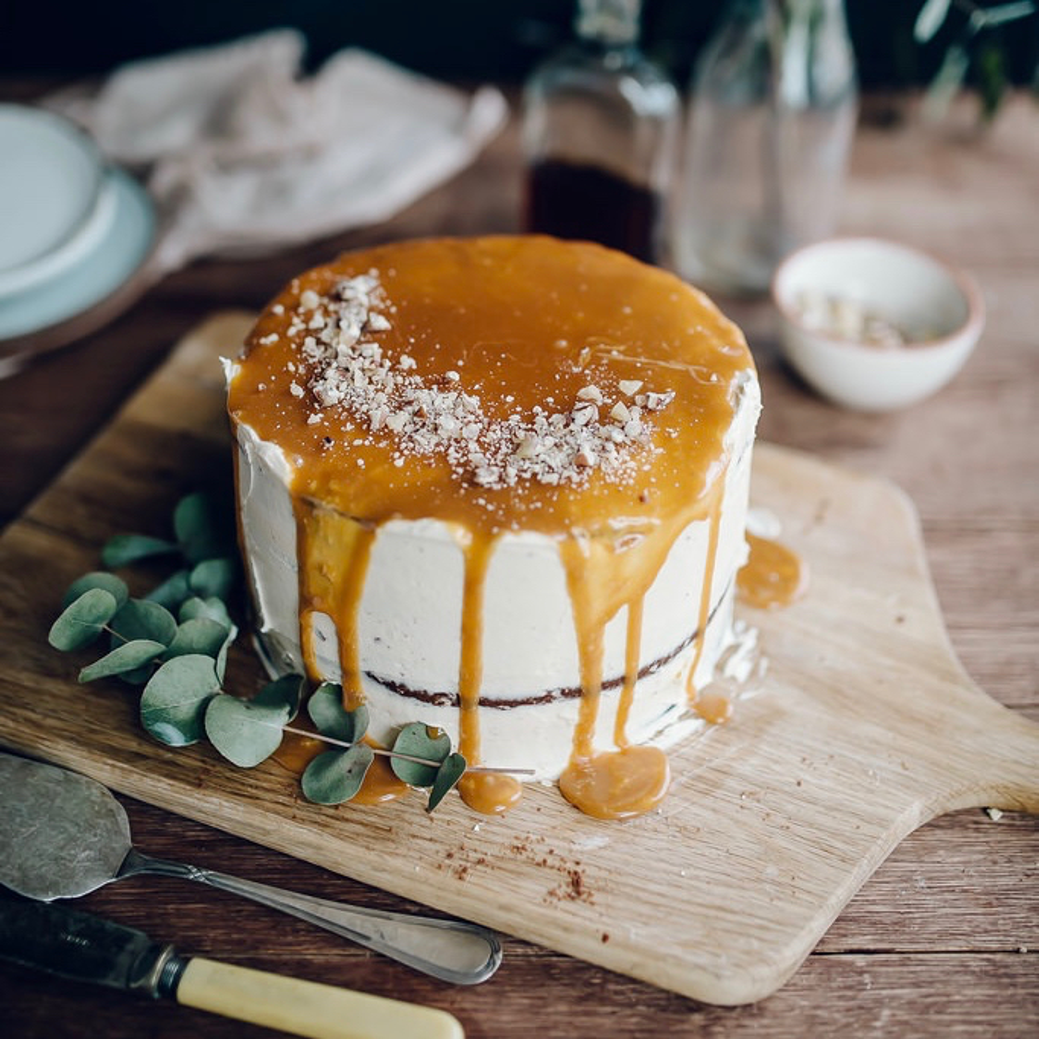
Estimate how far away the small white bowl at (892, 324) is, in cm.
80.6
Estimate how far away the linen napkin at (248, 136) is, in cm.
92.8
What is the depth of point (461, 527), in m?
0.614
